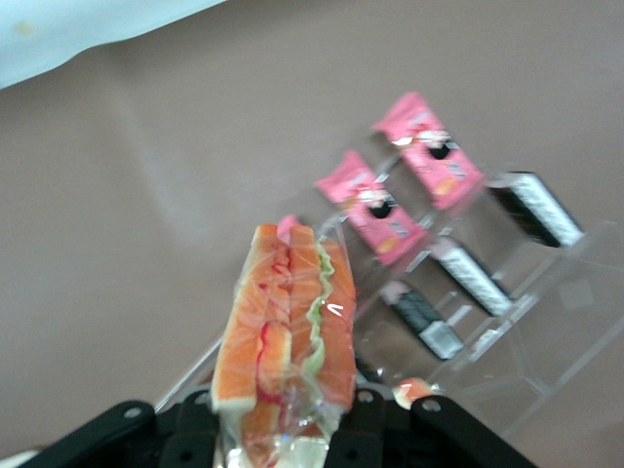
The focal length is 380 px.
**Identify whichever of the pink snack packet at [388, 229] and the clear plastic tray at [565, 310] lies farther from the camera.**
clear plastic tray

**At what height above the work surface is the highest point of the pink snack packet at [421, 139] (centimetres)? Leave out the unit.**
6.9

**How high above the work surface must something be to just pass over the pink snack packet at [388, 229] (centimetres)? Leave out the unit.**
6.7

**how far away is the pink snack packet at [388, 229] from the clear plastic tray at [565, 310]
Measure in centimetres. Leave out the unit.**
27.0

